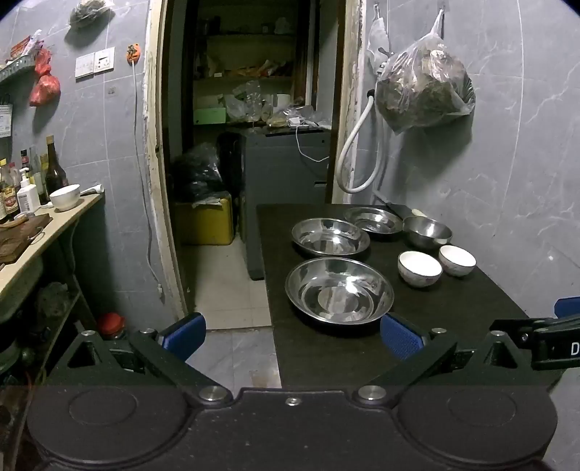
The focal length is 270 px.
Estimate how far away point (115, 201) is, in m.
0.879
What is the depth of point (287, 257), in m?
0.525
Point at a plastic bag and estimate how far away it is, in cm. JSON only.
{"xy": [423, 85], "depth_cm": 48.5}
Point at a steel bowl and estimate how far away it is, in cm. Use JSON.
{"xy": [341, 291], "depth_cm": 42.4}
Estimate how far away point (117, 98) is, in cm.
69.8
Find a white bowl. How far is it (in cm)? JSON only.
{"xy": [419, 269], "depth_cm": 46.5}
